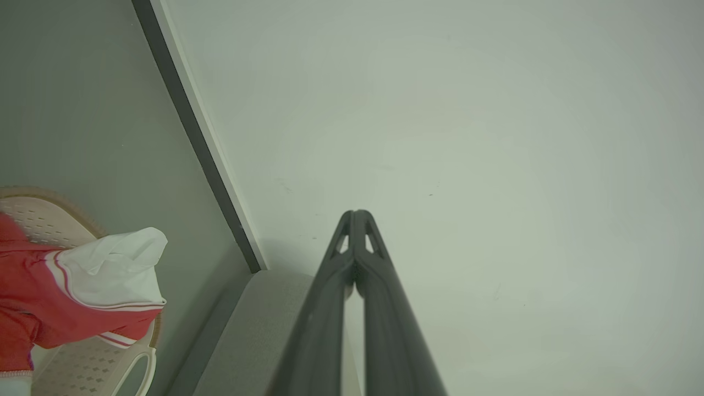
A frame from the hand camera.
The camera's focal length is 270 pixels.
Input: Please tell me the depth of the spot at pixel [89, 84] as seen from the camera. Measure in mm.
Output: Its depth is about 423 mm.
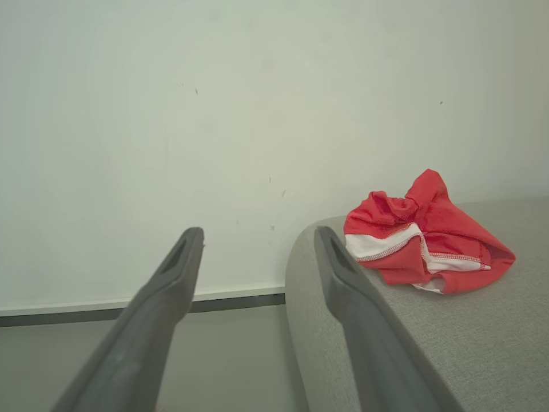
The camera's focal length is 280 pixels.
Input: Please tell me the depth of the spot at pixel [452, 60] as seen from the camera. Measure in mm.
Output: Its depth is about 646 mm.
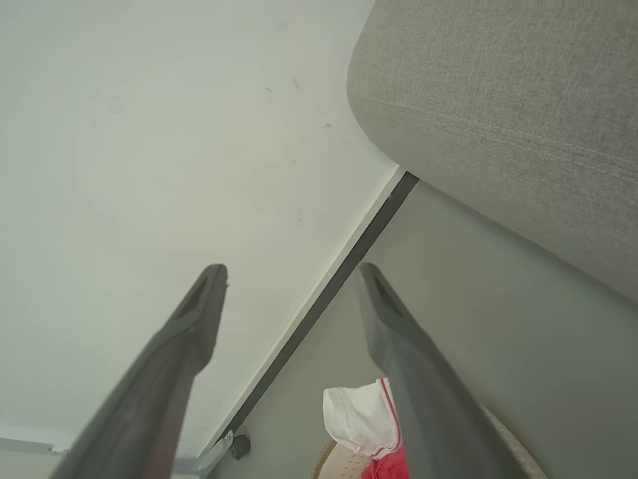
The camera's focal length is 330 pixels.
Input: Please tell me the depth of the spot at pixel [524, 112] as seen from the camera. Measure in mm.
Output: Its depth is about 215 mm.
